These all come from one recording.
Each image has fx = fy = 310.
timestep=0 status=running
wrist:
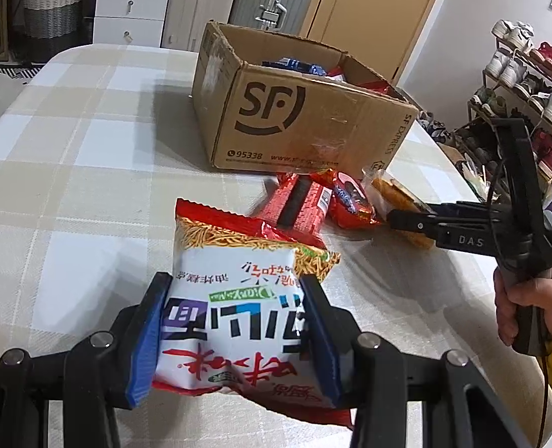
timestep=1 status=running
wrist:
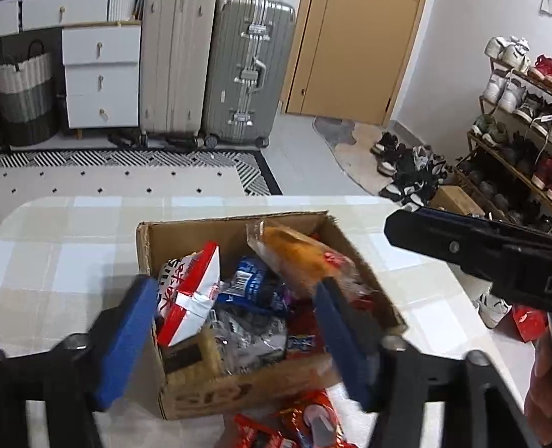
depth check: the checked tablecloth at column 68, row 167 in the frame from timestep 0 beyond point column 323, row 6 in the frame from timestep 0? No
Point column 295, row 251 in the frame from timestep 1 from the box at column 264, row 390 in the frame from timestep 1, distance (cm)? 12.3
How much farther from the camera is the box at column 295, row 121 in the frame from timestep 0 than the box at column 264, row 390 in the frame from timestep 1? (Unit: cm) 4.8
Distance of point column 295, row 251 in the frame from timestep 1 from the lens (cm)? 27.5
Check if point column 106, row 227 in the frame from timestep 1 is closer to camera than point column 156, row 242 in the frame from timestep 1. No
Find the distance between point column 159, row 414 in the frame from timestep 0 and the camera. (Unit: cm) 14.2
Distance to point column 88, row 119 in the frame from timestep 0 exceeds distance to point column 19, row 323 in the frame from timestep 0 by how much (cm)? 14.1
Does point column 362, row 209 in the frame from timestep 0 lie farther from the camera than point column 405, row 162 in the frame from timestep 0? No
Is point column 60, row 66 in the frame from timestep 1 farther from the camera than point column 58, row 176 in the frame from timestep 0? Yes
